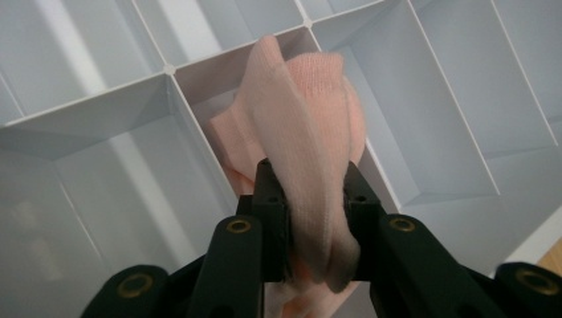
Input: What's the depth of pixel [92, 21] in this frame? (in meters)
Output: 0.14 m.
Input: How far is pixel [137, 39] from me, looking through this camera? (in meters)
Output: 0.14 m.
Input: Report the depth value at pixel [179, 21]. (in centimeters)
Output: 15 cm.
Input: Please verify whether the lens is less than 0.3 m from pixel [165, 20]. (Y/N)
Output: Y.
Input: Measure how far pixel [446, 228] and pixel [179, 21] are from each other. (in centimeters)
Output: 17 cm.
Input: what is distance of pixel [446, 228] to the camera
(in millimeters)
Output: 137 mm.
